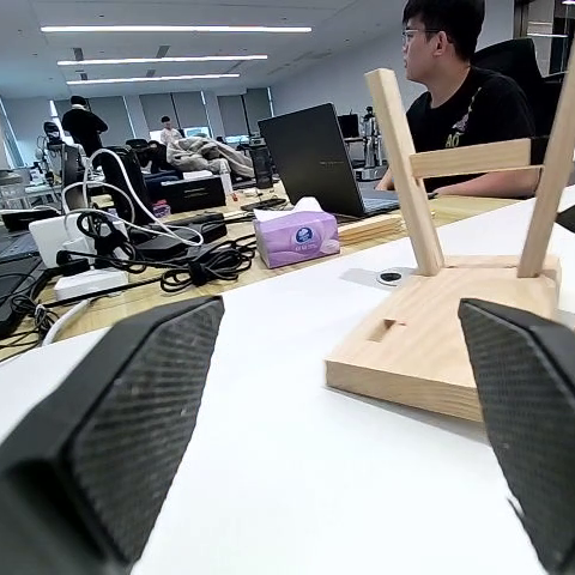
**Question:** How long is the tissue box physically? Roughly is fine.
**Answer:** 127 millimeters

